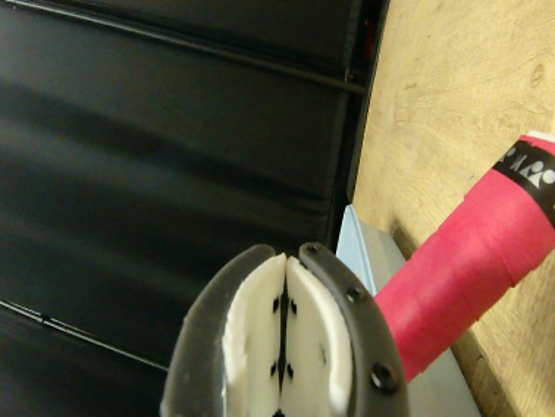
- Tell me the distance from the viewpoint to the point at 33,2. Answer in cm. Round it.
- Approx. 82 centimetres
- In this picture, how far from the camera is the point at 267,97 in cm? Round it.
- Approx. 79 centimetres
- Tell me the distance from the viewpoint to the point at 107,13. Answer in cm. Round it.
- Approx. 80 centimetres
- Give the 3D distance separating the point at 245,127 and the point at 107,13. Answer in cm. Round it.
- Approx. 33 centimetres
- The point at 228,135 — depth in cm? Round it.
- Approx. 81 centimetres
